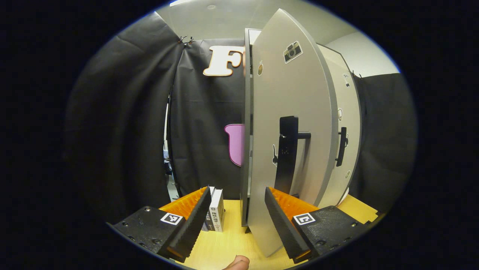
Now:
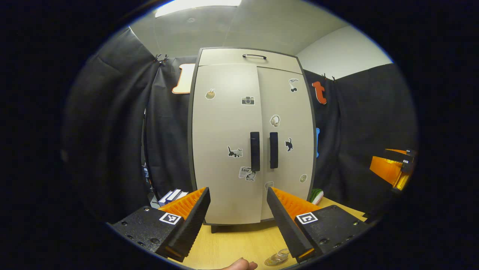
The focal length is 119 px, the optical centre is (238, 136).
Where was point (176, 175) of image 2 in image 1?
[204, 169]
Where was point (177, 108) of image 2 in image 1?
[208, 92]
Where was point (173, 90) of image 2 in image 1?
[205, 72]
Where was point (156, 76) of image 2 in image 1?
[181, 58]
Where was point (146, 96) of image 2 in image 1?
[171, 78]
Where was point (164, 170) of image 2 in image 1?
[191, 163]
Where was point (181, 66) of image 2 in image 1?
[211, 48]
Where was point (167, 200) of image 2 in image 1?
hidden
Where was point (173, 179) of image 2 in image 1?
[200, 174]
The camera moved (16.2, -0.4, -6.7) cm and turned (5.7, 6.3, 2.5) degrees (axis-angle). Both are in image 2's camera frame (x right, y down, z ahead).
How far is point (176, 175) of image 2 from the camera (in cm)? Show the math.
In image 1: (204, 169)
Lens distortion: too large to triangulate
Depth ~ 72.0 cm
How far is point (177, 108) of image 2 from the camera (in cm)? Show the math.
In image 1: (208, 92)
Lens distortion: too large to triangulate
Depth ~ 71.9 cm
